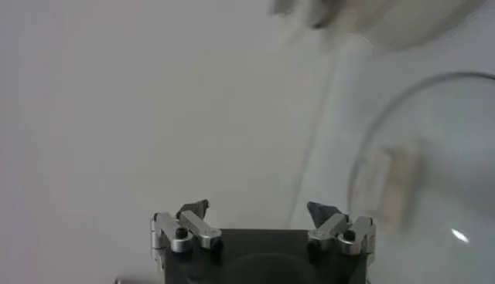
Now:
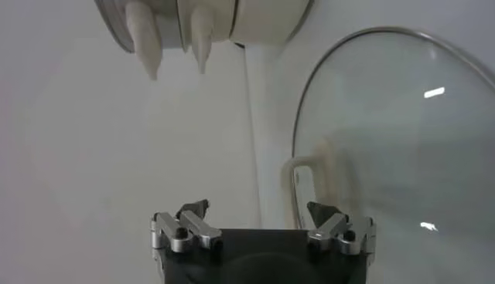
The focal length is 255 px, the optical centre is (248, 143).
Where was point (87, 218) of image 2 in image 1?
[169, 131]
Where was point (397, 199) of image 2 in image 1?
[452, 198]
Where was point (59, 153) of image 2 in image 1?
[162, 73]
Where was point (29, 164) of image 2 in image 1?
[139, 74]
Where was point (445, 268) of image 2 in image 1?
[470, 249]
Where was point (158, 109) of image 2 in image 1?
[250, 62]
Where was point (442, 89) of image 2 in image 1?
out of view
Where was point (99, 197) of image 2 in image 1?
[182, 118]
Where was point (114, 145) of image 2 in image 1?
[206, 80]
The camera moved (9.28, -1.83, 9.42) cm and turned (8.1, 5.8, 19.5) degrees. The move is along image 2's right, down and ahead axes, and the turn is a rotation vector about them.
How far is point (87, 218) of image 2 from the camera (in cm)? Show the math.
In image 1: (169, 131)
Lens distortion: small
Corrected for the turn = (169, 131) rotated by (-8.1, -5.8, -19.5) degrees = (146, 200)
Parallax in x = 146 - 87 = 59 px
Pixels from centre = 146 - 248 = -102 px
Depth = (focal length * move right - pixels from centre * move ahead) / parallax = (255 * 9.28 - (-102) * 9.42) / 59 = (2366.4 - (-960.84)) / 59 = 3327.24 / 59 = 56.4 cm
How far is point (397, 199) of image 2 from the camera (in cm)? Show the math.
In image 1: (452, 198)
Lens distortion: small
Corrected for the turn = (452, 198) rotated by (-8.1, -5.8, -19.5) degrees = (429, 166)
Parallax in y = 166 - 199 = -33 px
Pixels from centre = 166 - 143 = 23 px
Depth = (focal length * move down - pixels from centre * move ahead) / parallax = (255 * (-1.83) - 23 * 9.42) / (-33) = (-466.65 - 216.66) / (-33) = -683.31 / (-33) = 20.7 cm
